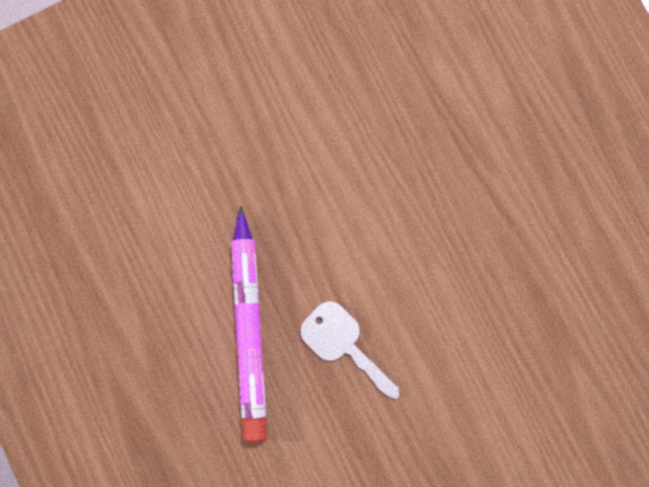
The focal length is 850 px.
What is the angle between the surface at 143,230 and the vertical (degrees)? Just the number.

90

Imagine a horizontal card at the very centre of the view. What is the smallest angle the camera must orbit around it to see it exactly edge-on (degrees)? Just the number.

84

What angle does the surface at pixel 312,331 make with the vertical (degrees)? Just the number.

90

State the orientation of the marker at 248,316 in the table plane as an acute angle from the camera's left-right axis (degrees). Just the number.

86

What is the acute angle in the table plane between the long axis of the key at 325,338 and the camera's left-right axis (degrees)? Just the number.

44

